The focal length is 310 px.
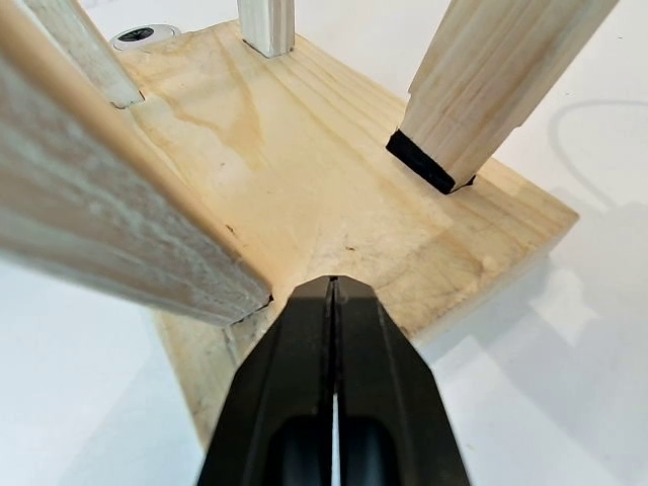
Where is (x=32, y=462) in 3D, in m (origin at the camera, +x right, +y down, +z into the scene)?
(-0.110, 0.073, 0.110)

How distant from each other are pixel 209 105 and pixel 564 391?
223 millimetres

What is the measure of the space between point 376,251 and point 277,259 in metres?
0.038

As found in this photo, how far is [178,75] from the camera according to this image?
195 millimetres

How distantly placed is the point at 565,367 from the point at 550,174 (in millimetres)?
121

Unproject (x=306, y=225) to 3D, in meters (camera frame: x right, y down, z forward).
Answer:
(-0.010, -0.017, 0.126)

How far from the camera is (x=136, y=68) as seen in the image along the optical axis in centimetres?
19.9

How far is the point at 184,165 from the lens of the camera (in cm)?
15.0

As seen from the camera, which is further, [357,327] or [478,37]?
[478,37]

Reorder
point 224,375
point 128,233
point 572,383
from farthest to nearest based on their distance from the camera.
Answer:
point 572,383
point 224,375
point 128,233

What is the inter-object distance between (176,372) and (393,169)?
122 millimetres

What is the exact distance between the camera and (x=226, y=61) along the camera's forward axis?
203 mm

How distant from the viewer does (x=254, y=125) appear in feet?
0.544

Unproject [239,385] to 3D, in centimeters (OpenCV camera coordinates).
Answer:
(-1.8, 2.4, 6.1)

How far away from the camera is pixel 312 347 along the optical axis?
2.56 inches

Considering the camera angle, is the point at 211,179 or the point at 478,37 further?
the point at 211,179

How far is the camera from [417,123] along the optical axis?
0.134 m

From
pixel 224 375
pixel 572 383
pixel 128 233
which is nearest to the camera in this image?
pixel 128 233

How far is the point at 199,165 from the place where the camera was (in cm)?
14.9

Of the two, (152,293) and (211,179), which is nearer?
(152,293)

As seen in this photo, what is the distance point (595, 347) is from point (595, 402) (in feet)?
0.077

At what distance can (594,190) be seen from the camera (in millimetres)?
178

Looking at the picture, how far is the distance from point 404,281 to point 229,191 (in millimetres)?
87
